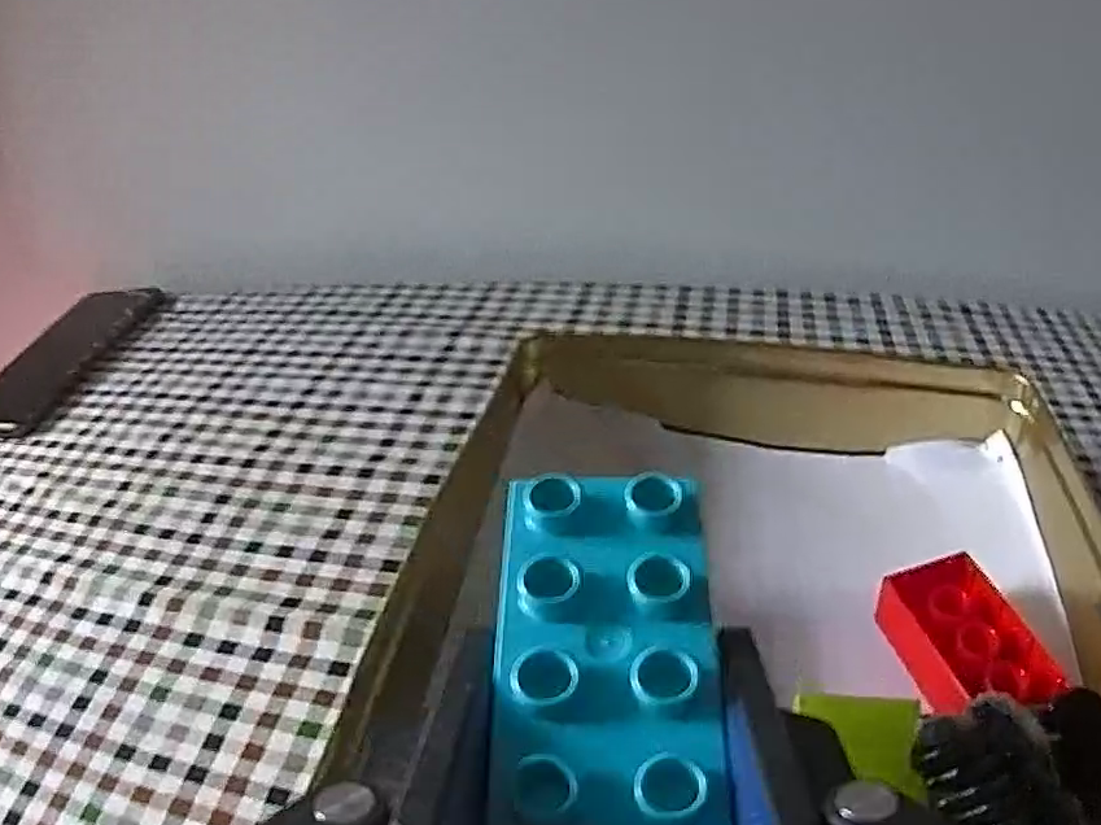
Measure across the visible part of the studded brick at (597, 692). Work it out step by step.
Physical span: about 3.0 cm
Opposite edges: (493, 692), (721, 692)
Span in the image = 721 - 493 = 228 px
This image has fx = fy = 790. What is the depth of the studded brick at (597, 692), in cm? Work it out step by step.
Distance from the camera = focal length * physical span / span in the image = 790 * 3.0 / 228 = 10.4 cm
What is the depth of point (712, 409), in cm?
29.5
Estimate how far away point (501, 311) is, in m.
0.415
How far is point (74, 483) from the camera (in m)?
0.295
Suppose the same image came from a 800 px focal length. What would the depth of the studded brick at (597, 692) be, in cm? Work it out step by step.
Distance from the camera = focal length * physical span / span in the image = 800 * 3.0 / 228 = 10.5 cm
